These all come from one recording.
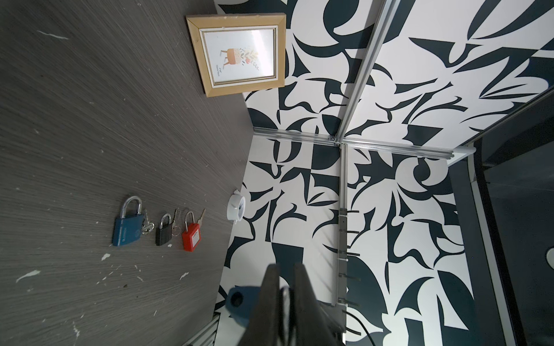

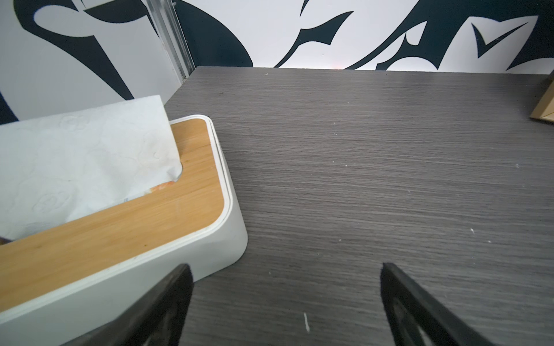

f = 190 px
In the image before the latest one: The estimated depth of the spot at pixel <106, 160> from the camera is 24.5 centimeters.
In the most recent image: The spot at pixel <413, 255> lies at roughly 16.0 centimeters from the camera.
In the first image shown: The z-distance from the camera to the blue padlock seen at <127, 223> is 27.0 centimeters.
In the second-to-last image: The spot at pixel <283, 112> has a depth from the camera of 84.8 centimeters.
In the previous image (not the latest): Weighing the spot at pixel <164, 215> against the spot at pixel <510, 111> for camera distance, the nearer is the spot at pixel <164, 215>.
